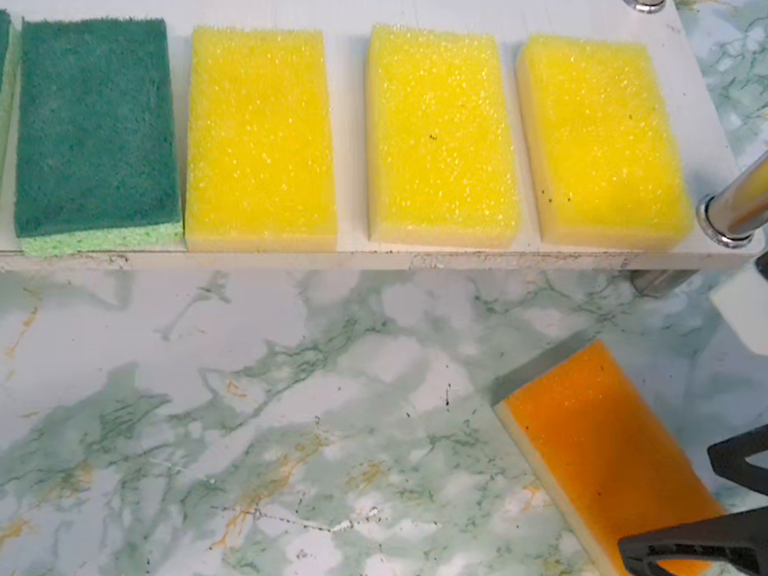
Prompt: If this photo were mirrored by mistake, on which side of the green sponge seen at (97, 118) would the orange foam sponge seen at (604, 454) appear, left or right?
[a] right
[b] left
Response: [b]

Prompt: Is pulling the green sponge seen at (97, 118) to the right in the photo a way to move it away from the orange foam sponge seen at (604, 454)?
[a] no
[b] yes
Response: [a]

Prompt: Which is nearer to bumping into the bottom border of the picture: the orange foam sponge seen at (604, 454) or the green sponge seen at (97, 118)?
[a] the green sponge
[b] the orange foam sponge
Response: [b]

